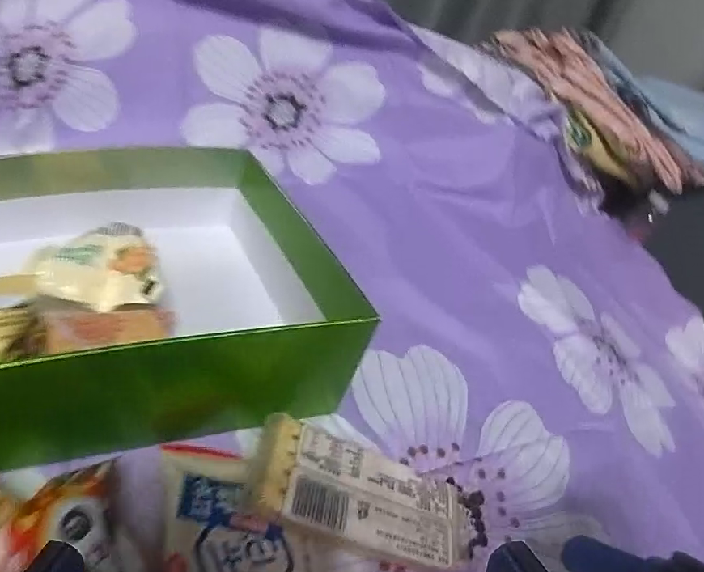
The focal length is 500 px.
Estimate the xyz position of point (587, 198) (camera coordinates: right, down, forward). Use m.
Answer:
(0.408, -0.169, 0.795)

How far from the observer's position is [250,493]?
19.3 cm

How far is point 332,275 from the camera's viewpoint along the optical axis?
0.895ft

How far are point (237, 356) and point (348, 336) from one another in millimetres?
55

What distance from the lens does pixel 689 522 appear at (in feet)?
1.032

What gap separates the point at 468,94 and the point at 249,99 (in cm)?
28.9

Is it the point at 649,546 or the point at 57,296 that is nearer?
the point at 57,296

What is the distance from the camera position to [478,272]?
1.574ft

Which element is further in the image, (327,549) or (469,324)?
(469,324)

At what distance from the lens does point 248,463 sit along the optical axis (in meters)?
0.223

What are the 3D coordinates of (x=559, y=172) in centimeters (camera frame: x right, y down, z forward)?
(33.0, -19.3, 73.8)

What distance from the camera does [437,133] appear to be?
621mm

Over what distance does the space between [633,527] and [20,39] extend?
0.714m

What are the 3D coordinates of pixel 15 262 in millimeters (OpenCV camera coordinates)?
(-228, -28, 290)

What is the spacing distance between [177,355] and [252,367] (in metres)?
0.039

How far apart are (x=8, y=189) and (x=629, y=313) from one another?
71.9cm

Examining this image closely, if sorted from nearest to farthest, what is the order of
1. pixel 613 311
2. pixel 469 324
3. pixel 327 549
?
pixel 327 549 < pixel 469 324 < pixel 613 311

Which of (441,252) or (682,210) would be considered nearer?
(441,252)

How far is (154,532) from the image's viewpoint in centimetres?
17.9

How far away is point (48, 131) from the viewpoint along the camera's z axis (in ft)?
1.535

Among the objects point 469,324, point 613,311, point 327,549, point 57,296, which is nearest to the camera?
point 327,549

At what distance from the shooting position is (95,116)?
0.489 meters

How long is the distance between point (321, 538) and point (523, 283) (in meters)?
0.377
